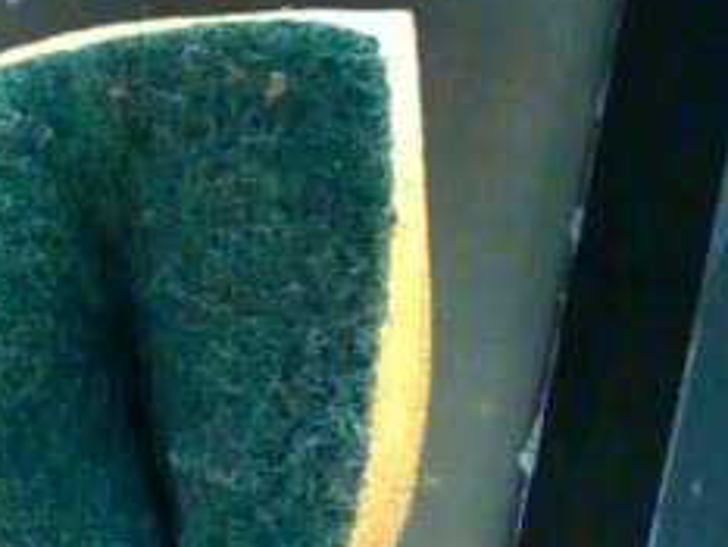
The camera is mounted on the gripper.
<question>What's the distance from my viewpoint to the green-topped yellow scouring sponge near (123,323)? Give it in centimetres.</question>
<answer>8 cm.</answer>
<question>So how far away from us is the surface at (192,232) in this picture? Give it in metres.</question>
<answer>0.08 m.</answer>
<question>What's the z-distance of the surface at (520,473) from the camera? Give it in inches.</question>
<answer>8 in.</answer>
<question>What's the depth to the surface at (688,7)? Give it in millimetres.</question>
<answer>188 mm.</answer>
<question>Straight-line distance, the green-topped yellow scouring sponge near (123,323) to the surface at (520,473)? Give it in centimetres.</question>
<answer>14 cm.</answer>
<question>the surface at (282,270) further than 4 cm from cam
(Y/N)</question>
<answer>Y.</answer>
